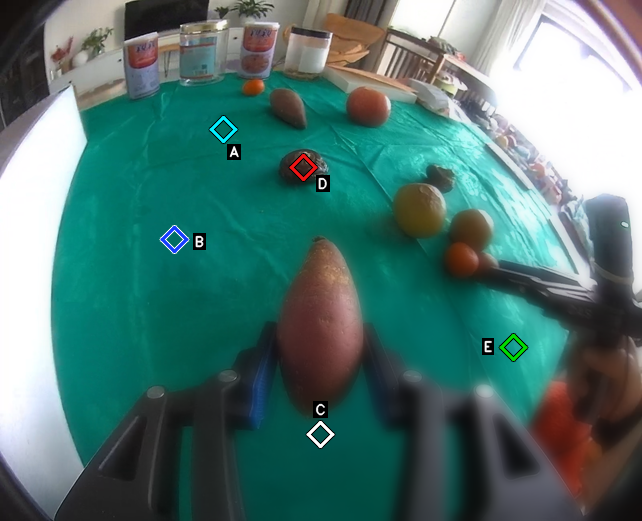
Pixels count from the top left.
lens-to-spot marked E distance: 186 mm
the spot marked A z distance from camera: 248 mm
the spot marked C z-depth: 123 mm
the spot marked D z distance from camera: 209 mm
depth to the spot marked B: 165 mm
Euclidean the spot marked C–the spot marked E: 210 mm
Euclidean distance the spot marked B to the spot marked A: 165 mm
